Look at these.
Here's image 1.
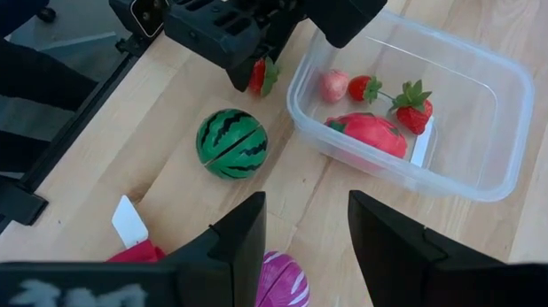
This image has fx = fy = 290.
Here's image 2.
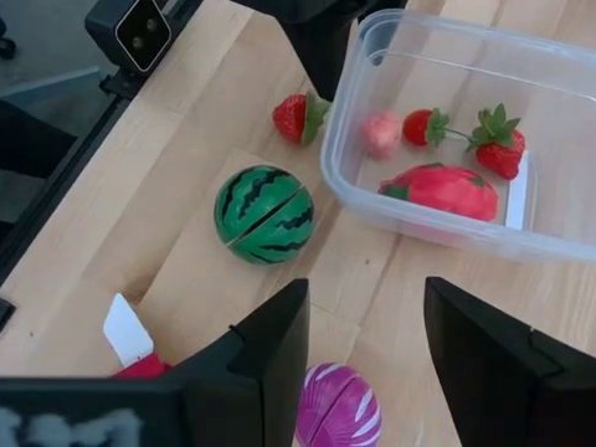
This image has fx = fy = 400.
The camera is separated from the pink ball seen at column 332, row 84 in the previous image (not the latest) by 0.285 m.
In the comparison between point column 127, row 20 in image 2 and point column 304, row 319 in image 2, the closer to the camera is point column 304, row 319 in image 2.
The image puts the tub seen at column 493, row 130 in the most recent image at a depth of 0.263 m.
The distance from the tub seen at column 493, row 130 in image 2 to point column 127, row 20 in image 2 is 0.261 m.
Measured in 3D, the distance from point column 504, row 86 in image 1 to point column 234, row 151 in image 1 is 0.215 m.
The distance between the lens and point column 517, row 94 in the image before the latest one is 0.209 m.
